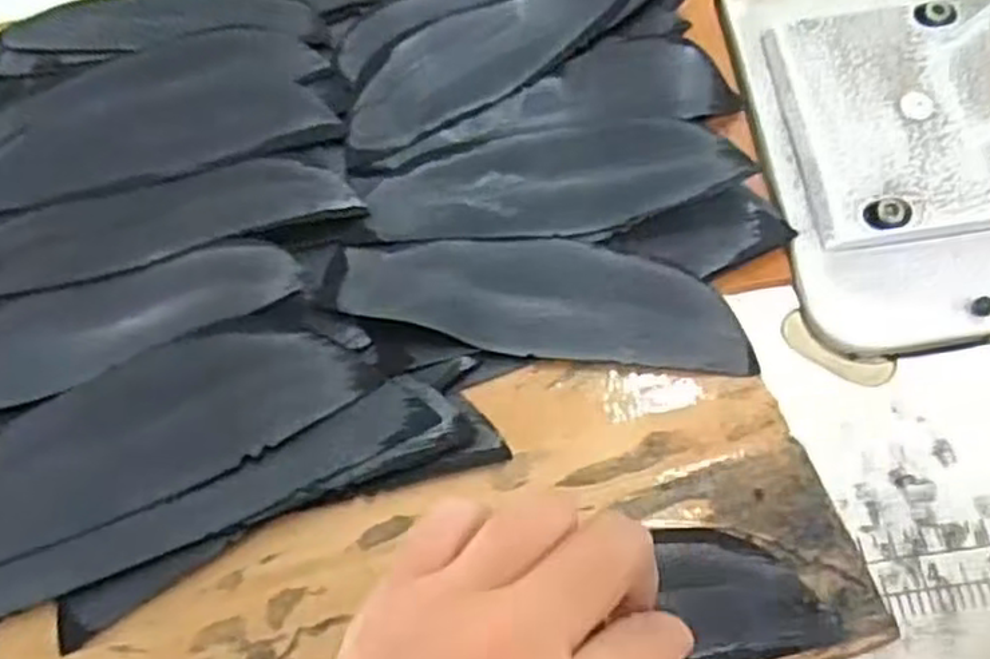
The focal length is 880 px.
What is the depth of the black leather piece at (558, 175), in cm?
33.2
